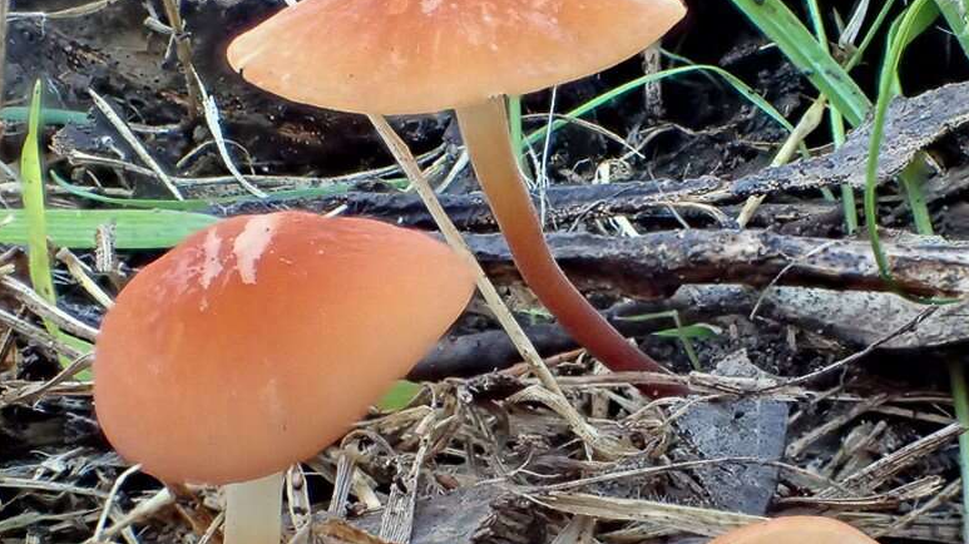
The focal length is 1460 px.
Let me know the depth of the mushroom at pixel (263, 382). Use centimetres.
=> 12.4 cm
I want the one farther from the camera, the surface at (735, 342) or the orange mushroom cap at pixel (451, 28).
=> the surface at (735, 342)
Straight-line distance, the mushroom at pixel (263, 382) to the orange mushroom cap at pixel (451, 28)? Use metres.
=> 0.044 m
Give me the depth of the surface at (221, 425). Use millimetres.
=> 123 mm
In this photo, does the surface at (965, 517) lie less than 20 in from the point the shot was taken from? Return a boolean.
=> true
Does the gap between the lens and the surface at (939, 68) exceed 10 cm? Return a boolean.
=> true
